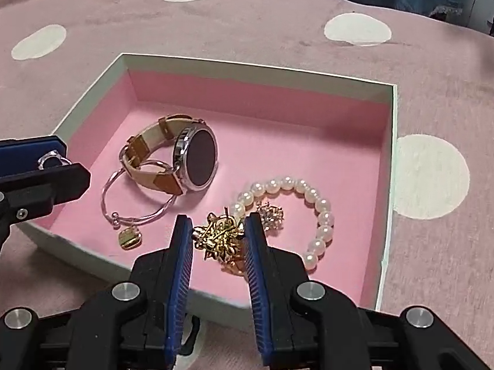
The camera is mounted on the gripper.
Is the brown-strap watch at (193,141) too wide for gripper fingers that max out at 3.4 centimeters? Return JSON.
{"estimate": true}
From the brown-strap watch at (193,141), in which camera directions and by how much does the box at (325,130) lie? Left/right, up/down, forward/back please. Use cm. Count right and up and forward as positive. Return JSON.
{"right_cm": 8.8, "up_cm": 0.6, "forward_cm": 3.3}
